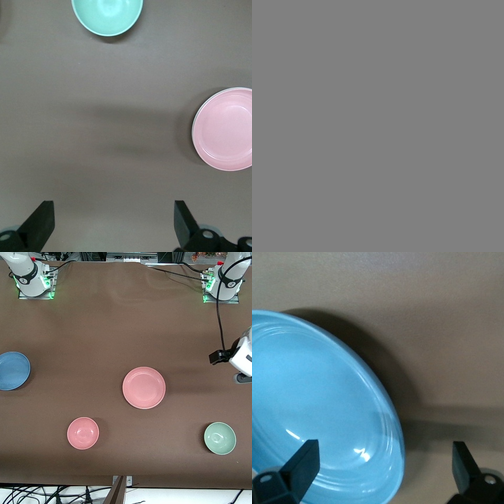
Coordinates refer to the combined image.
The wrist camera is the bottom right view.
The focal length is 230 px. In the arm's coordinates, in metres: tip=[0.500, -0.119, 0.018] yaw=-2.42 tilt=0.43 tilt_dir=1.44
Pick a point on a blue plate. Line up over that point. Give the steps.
Blue plate: pixel (302, 397)
Spot straight below the gripper: (392, 437)
Gap right in the picture ≈ -0.087 m
Gap up in the picture ≈ 0.015 m
Picture right, in the arm's axes = (cos(yaw), sin(yaw)) = (cos(-2.42), sin(-2.42)) = (-0.751, -0.661)
Picture up, in the arm's axes = (-sin(yaw), cos(yaw)) = (0.661, -0.751)
Move = gap right × picture right + gap up × picture up = -0.087 × (-0.751, -0.661) + 0.015 × (0.661, -0.751) = (0.075, 0.046) m
Goal = tip + move = (0.500, -0.119) + (0.075, 0.046) = (0.575, -0.073) m
Length of the move = √(0.075² + 0.046²) = 0.088 m
Lined up already (within 0.02 m)? 0.088 ≥ 0.02, so no
